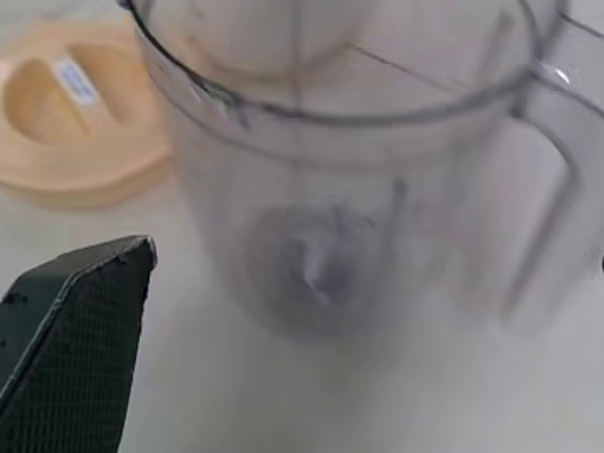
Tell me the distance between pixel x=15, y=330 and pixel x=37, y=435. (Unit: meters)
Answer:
The vector from pixel x=15, y=330 to pixel x=37, y=435 has a length of 0.011 m.
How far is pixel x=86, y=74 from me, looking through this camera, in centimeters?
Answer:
From where the picture was taken, pixel x=86, y=74 is about 37.1 cm away.
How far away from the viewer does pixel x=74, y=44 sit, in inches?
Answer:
Pixel x=74, y=44 lies at roughly 14.7 in from the camera.
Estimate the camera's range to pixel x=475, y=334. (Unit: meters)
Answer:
From where the picture was taken, pixel x=475, y=334 is about 0.282 m away.
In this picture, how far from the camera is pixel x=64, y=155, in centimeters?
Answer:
Seen from the camera, pixel x=64, y=155 lies at a depth of 34.5 cm.
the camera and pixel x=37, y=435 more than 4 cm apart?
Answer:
yes
